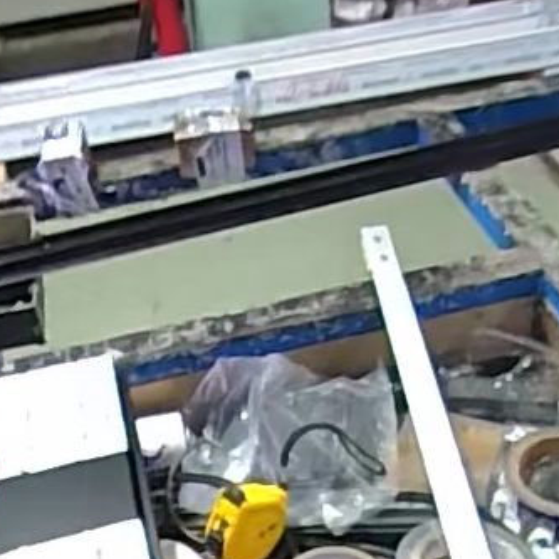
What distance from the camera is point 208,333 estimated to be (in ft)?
2.83

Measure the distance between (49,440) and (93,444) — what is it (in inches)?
1.41

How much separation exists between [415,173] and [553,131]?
18.0 centimetres

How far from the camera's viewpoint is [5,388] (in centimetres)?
74.8

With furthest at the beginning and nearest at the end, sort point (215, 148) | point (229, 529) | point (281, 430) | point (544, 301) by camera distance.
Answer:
point (215, 148) → point (544, 301) → point (281, 430) → point (229, 529)

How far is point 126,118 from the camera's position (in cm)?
267.0

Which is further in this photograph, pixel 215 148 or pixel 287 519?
pixel 215 148

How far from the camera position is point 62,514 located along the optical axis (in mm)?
639

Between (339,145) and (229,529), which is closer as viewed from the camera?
(229,529)

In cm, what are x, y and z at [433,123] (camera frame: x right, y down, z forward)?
(19.4, -19.7, 119.4)

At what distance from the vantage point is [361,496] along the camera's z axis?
792mm

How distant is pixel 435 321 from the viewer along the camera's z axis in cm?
92.9

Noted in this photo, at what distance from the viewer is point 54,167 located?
1059mm

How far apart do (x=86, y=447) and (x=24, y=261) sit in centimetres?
32.5

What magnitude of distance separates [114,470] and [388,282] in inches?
14.30

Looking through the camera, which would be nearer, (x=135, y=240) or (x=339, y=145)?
(x=135, y=240)

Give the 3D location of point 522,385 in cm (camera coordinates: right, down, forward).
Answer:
(22.8, 9.9, 89.4)

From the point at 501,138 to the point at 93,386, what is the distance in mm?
617

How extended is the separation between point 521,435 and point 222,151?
45.2 centimetres

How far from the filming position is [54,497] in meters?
0.65

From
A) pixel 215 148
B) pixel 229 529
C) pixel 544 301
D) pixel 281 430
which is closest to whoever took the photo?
pixel 229 529

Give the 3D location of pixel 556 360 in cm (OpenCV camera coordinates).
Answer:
(26.7, 7.8, 91.9)

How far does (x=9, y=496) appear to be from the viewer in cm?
65.9
